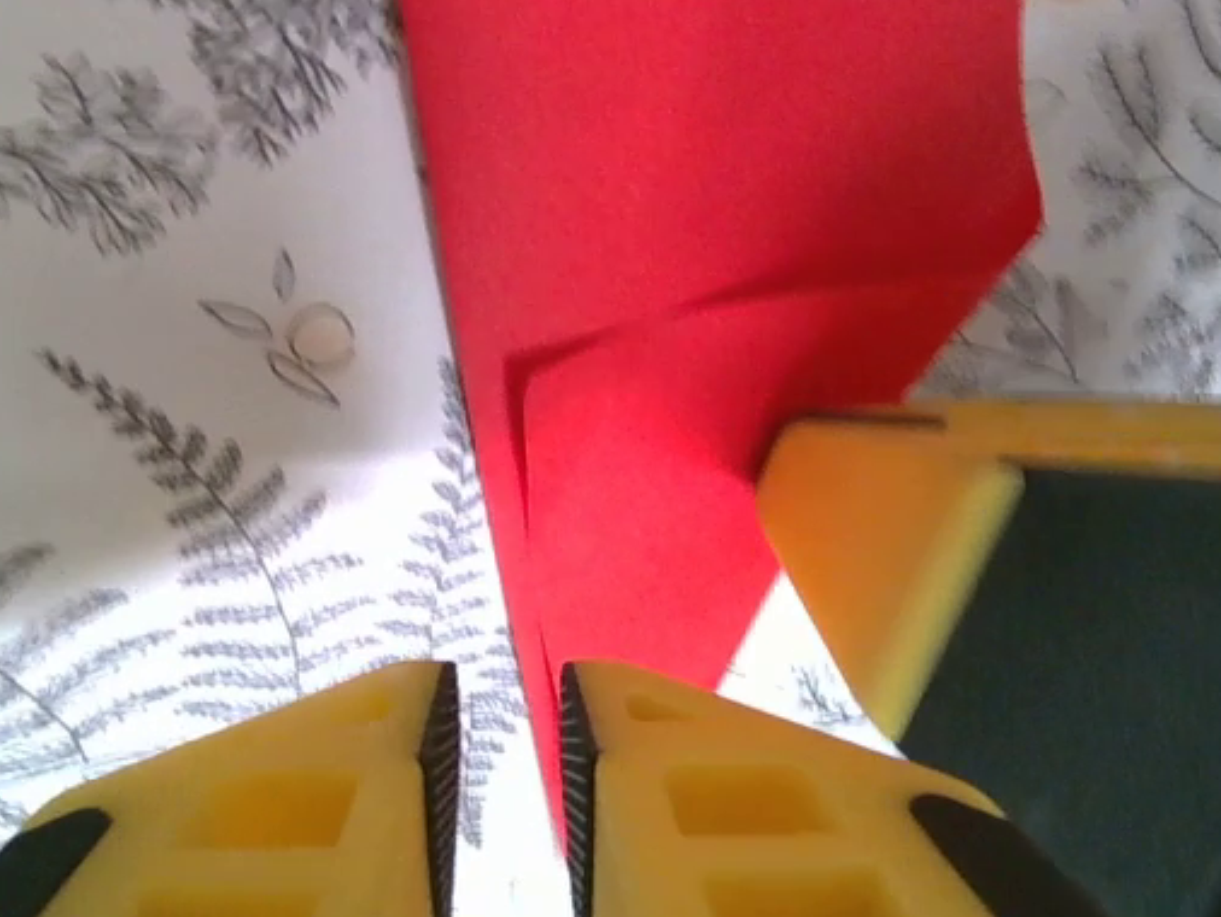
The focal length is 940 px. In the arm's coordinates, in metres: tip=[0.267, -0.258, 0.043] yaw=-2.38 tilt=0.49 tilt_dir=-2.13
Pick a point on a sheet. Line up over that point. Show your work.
Sheet: at (95, 469)
Spot straight below the gripper: (400, 560)
Offset right in the image: about -0.034 m
Offset up in the image: about 0.020 m
Image right, in the arm's axes = (cos(yaw), sin(yaw)) = (cos(-2.38), sin(-2.38)) = (-0.724, -0.690)
Image up, in the arm's axes = (-sin(yaw), cos(yaw)) = (0.690, -0.724)
Move = offset right * image right + offset up * image up = -0.034 * (-0.724, -0.690) + 0.020 * (0.690, -0.724) = (0.038, 0.009) m
Target = tip + move = (0.267, -0.258) + (0.038, 0.009) = (0.305, -0.249) m
Distance to move = sqrt(0.038^2 + 0.009^2) = 0.039 m
Lined up before the move (within 0.02 m)? 0.039 >= 0.02, so no
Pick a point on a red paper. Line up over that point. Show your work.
Red paper: at (713, 6)
Spot straight below the gripper: (400, 560)
Offset right in the image: about 0.042 m
Offset up in the image: about 0.065 m
Image right, in the arm's axes = (cos(yaw), sin(yaw)) = (cos(-2.38), sin(-2.38)) = (-0.724, -0.690)
Image up, in the arm's axes = (-sin(yaw), cos(yaw)) = (0.690, -0.724)
Move = offset right * image right + offset up * image up = 0.042 * (-0.724, -0.690) + 0.065 * (0.690, -0.724) = (0.014, -0.076) m
Target = tip + move = (0.267, -0.258) + (0.014, -0.076) = (0.281, -0.334) m
Distance to move = sqrt(0.014^2 + (-0.076)^2) = 0.077 m
Lined up before the move (within 0.02 m)? 0.077 >= 0.02, so no
